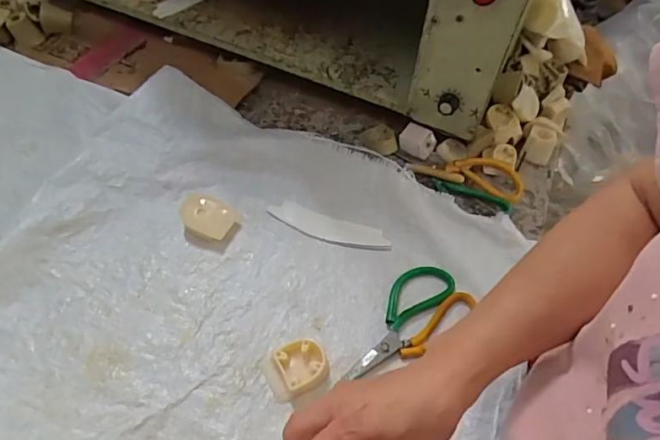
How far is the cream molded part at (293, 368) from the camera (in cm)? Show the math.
Edge pixels: (269, 386), (326, 357)
Physical span ≈ 6.5 cm
Apparent span = √((326 − 269)² + (386 − 357)²) = 64 px
Focal length ≈ 500 px
Depth = focal length × physical span / apparent span = 500 × 6.5 / 64 = 50.8 cm
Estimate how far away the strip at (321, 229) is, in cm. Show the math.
Edge pixels: (267, 209), (391, 248)
Physical span ≈ 16.3 cm
Apparent span = √((391 − 267)² + (248 − 209)²) = 130 px
Depth = focal length × physical span / apparent span = 500 × 16.3 / 130 = 62.7 cm
